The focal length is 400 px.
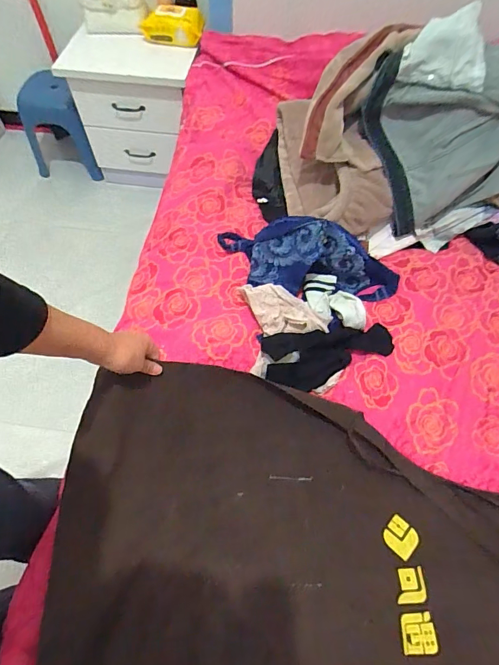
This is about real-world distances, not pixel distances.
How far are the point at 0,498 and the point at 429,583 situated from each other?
2.140 feet

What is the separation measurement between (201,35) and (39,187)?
37.03 inches

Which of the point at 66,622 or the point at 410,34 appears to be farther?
the point at 410,34

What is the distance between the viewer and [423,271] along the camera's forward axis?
2.940 ft

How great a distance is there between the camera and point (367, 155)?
0.864m

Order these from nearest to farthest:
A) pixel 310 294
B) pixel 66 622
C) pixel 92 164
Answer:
pixel 66 622, pixel 310 294, pixel 92 164

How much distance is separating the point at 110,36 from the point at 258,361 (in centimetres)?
136.3

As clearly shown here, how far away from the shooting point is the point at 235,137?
42.57 inches

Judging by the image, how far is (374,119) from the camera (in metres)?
0.867

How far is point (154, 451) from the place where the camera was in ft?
2.027

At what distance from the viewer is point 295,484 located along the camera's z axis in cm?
66.5

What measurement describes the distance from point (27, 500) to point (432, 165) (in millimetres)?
989

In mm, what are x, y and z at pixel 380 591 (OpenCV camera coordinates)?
(194, 386, 605)

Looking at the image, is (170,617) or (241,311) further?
(241,311)

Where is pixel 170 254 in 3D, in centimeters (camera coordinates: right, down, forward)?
(-17.7, -17.6, 90.0)

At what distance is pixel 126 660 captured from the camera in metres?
0.540

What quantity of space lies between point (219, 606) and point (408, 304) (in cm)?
64.8

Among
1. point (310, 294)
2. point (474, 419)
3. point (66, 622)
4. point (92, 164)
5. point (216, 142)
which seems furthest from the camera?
point (92, 164)

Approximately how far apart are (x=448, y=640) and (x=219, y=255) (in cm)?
77.2

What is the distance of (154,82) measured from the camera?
4.330ft

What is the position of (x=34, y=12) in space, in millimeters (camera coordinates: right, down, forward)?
(-786, -1169, 1444)

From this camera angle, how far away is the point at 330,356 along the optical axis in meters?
0.763
